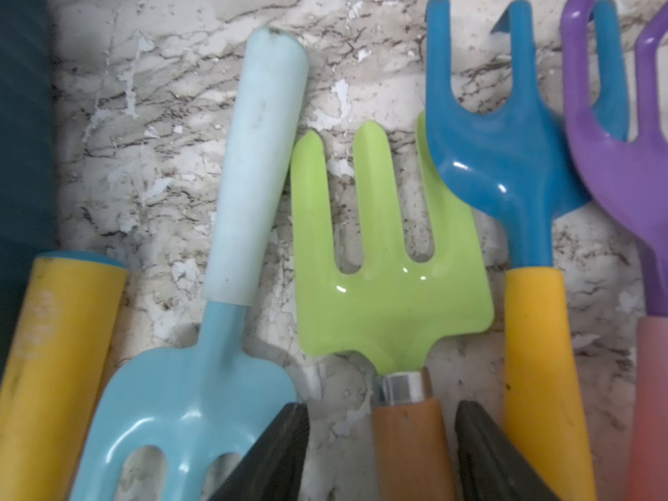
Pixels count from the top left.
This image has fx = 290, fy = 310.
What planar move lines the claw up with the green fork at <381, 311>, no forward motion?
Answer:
0 centimetres to the right, 3 centimetres up
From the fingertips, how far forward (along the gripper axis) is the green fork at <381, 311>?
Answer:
2 centimetres
